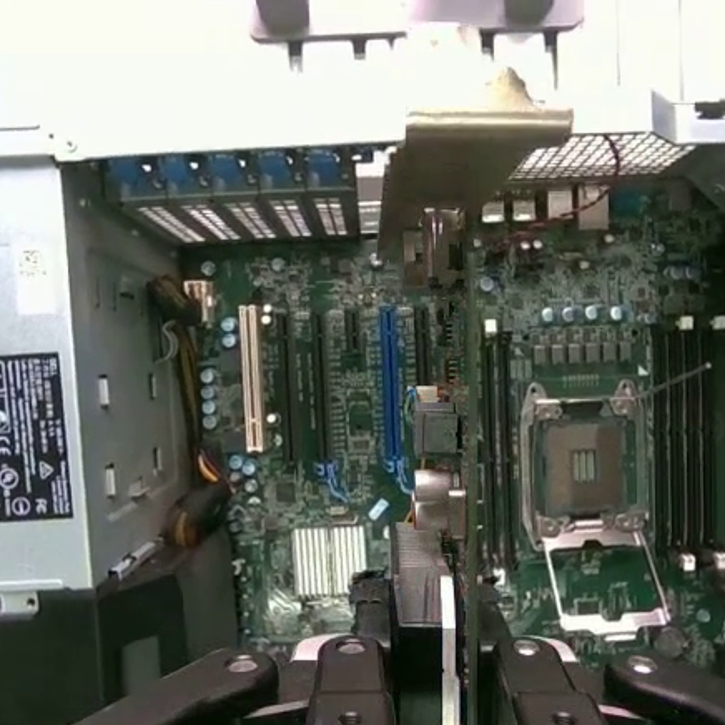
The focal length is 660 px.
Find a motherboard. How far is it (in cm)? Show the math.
Location: (340, 358)
Edge pixels: (207, 443), (724, 425)
Size in pixels = √((724 - 207)² + (443 - 425)²) = 517 px
Physical size ≈ 31.5 cm
Distance = focal length · physical size / size in pixels = 660 · 31.5 / 517 = 40.2 cm
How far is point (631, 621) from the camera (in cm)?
35.7
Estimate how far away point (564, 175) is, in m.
0.351
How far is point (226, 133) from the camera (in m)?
0.241
